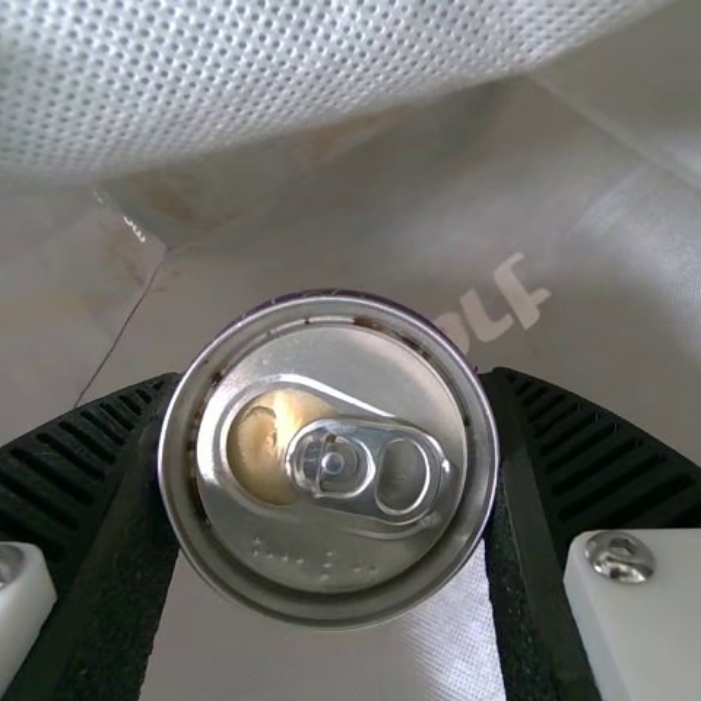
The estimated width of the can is 0.055 m.
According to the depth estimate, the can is 0.093 m from the camera.
